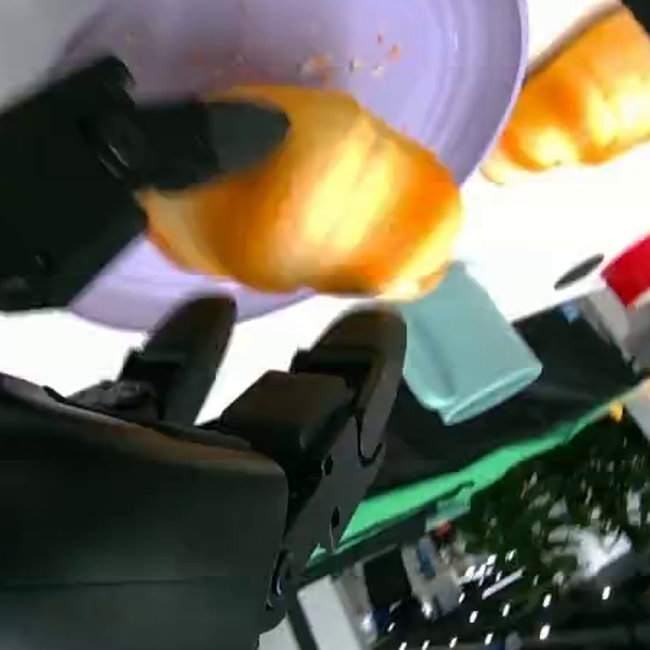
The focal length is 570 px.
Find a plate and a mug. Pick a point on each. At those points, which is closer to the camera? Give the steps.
Plate: pixel (413, 31), depth ≈ 19.4 cm
Mug: pixel (462, 356), depth ≈ 38.7 cm
Comparison: 19.4 < 38.7
Closer to the camera: plate
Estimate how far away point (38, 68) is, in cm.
15.2
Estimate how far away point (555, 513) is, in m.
3.451
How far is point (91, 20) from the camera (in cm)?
13.8
